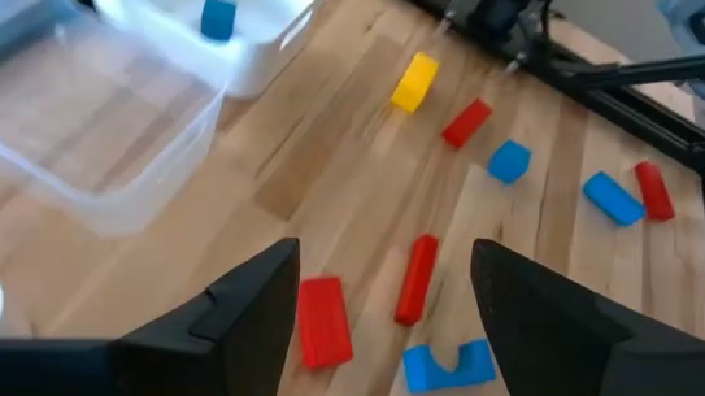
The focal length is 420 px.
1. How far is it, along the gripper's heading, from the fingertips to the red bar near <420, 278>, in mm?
200 mm
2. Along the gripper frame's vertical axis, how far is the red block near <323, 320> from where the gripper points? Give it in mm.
down 133 mm
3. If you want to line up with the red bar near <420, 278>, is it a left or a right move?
right
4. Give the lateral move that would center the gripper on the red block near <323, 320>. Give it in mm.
left 32 mm
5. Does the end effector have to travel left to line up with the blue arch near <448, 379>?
no
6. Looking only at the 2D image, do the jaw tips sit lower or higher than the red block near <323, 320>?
higher
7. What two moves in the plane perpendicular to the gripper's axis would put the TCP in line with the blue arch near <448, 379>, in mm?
right 57 mm; down 179 mm
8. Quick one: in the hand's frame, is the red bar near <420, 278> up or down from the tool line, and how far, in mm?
down 131 mm
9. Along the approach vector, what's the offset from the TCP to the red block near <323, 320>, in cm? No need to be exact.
15 cm
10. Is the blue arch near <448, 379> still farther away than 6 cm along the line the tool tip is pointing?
yes
